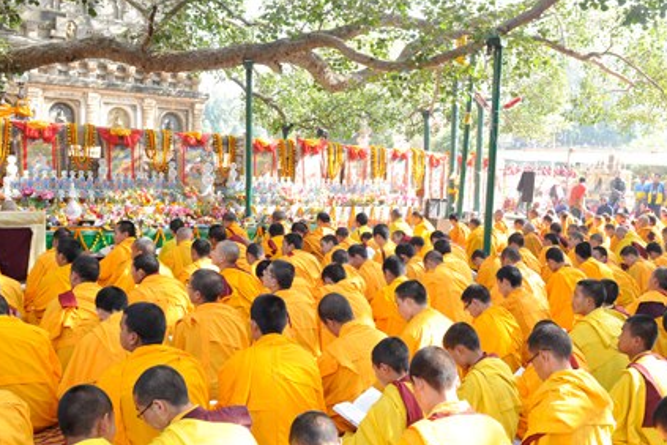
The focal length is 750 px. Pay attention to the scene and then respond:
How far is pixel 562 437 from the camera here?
13.6ft

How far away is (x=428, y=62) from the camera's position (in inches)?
455

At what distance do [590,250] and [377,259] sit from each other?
9.60ft

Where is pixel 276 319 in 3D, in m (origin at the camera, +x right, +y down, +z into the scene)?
(-0.42, 0.72, 5.60)

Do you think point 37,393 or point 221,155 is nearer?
point 37,393

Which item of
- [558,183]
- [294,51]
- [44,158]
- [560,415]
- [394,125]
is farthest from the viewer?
[558,183]

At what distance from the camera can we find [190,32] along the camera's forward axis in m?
14.4

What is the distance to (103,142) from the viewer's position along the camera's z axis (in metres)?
15.3

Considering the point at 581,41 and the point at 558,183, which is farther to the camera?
the point at 558,183

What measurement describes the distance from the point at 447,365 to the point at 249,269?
5226 millimetres

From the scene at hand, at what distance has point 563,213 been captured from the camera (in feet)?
54.7

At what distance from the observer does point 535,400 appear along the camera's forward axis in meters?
4.51

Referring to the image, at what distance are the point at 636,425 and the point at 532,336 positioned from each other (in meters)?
0.93

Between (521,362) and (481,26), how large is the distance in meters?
5.98

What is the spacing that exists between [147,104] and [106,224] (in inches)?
596

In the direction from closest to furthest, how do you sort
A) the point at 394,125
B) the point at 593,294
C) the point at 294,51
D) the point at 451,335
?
the point at 451,335 < the point at 593,294 < the point at 294,51 < the point at 394,125

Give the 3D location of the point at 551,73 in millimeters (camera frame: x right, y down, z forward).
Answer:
(7240, -4955, 24906)

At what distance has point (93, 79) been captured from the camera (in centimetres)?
2732

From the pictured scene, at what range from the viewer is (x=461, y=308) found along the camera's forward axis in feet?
27.9

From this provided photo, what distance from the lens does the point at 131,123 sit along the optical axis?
92.9 feet

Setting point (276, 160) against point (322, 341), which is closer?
point (322, 341)

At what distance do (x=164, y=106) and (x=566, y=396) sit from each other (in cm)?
2654

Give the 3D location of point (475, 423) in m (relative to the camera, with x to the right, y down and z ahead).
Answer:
(0.71, 1.01, 3.75)
